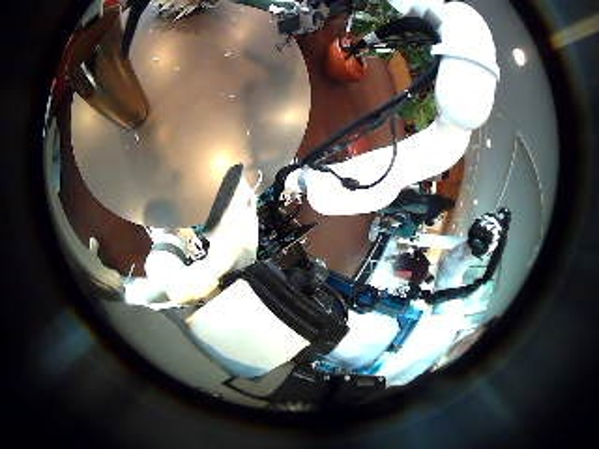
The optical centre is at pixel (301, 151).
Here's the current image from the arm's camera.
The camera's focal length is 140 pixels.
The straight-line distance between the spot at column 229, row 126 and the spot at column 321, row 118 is 149.4 cm.
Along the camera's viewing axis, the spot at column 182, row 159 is 28.3 cm out.
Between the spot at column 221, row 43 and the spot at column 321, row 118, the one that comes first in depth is the spot at column 221, row 43.
